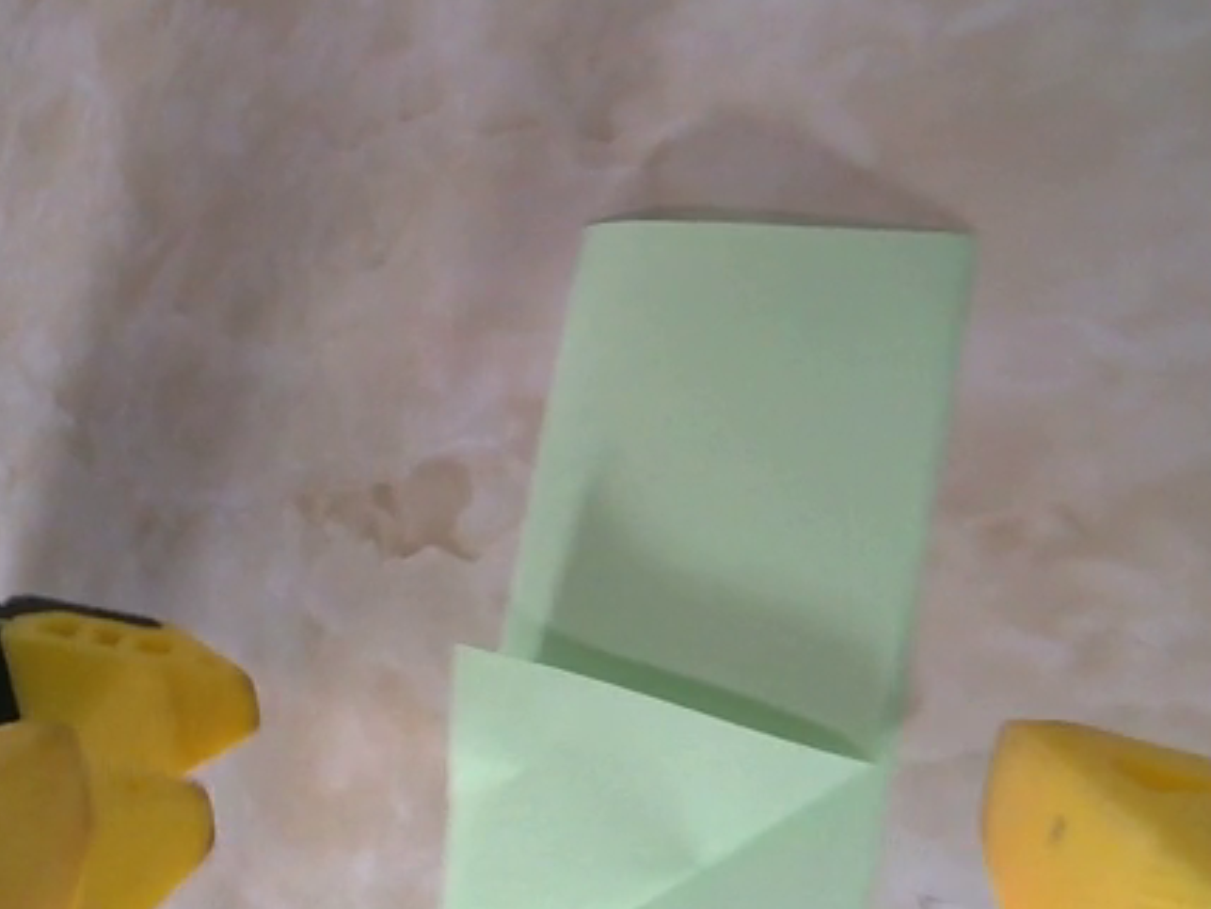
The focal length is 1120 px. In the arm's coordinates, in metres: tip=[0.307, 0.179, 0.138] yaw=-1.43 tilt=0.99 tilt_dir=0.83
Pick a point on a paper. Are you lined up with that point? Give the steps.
Paper: pixel (673, 749)
Where the gripper would land if lowered straight down: (1069, 707)
Offset right in the image ~ -0.081 m
Offset up in the image ~ -0.011 m
Image right, in the arm's axes = (cos(yaw), sin(yaw)) = (cos(-1.43), sin(-1.43)) = (0.140, -0.990)
Image up, in the arm's axes = (-sin(yaw), cos(yaw)) = (0.990, 0.140)
Move = offset right * image right + offset up * image up = -0.081 * (0.140, -0.990) + (-0.011) * (0.990, 0.140) = (-0.022, 0.079) m
New position = tip + move = (0.307, 0.179) + (-0.022, 0.079) = (0.285, 0.258) m
Distance to move = sqrt((-0.022)**2 + 0.079**2) = 0.082 m
Lined up (within 0.02 m)? 0.082 >= 0.02, so no
